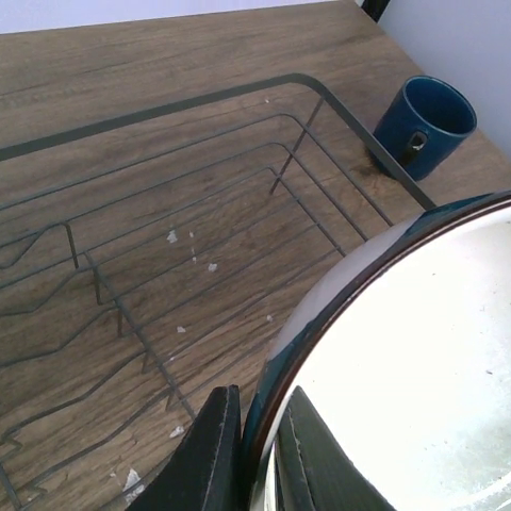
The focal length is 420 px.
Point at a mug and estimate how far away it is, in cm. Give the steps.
Location: (429, 128)
Edges: (397, 95), (452, 152)
Size in the image = sqrt((452 - 397)^2 + (152 - 95)^2) = 79 px
Physical size: about 8.4 cm
Distance from the camera = focal length * physical size / size in the image = 420 * 8.4 / 79 = 44.7 cm
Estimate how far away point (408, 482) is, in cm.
11.7
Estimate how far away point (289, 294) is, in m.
0.373
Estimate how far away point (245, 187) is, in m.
0.420
